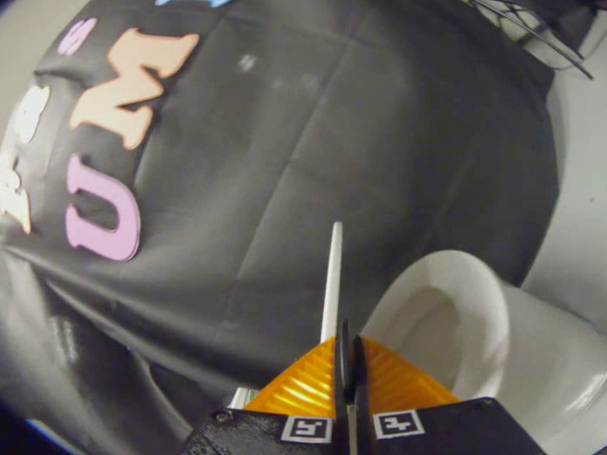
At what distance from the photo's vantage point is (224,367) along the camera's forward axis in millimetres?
635

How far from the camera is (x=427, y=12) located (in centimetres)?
37.5

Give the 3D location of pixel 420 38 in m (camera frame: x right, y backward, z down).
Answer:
(0.216, -0.402, -0.436)

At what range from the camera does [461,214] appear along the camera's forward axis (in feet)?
1.602

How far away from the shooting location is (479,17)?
1.179 ft

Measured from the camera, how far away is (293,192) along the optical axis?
21.71 inches

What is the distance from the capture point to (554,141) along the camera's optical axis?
0.441 metres

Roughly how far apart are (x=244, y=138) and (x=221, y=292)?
16.00 inches

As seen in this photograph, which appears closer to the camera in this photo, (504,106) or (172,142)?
(504,106)

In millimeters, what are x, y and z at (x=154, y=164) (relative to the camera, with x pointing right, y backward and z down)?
(-379, -614, -169)

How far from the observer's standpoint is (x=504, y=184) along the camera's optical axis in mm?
456

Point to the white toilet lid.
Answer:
[332,277]

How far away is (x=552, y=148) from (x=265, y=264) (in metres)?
0.733

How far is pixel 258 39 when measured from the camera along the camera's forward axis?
1.578 feet

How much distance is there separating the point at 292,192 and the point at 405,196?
22.0 cm

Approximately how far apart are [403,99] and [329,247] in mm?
364
